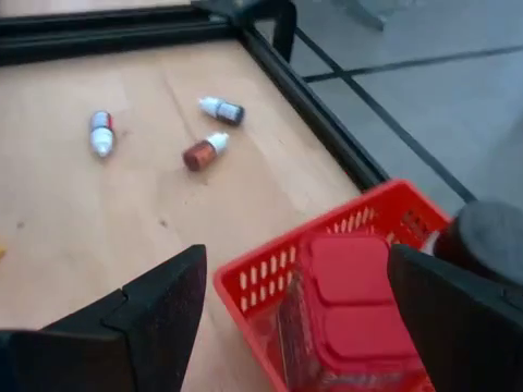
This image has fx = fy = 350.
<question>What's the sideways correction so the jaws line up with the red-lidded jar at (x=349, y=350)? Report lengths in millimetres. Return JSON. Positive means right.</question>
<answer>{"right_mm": 24}</answer>
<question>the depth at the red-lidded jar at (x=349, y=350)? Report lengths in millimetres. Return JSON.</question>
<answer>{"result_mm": 140}</answer>
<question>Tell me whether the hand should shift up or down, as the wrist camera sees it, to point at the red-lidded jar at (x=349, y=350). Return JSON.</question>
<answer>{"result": "down"}</answer>
